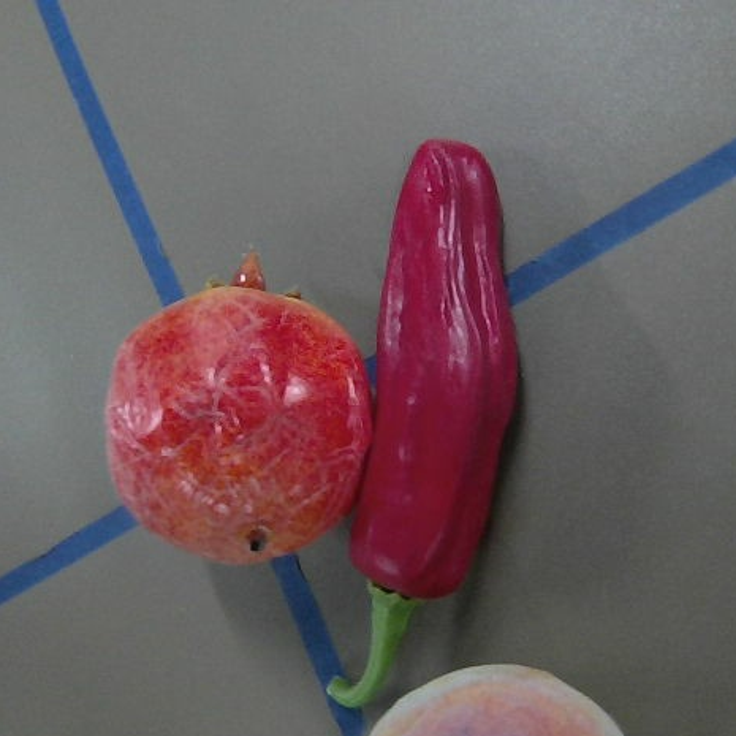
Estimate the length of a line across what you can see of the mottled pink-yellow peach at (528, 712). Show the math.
Physical size ≈ 5.5 cm
Edges: (386, 712), (605, 712)
Apparent size = 605 − 386 = 219 px
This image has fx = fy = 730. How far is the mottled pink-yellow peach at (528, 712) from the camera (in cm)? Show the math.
Depth = focal length × physical size / apparent size = 730 × 5.5 / 219 = 18.3 cm
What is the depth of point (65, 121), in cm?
30.1
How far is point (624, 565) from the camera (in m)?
0.21
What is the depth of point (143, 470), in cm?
18.2
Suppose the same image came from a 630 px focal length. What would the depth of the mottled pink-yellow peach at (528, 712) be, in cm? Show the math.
Depth = focal length × physical size / apparent size = 630 × 5.5 / 219 = 15.8 cm
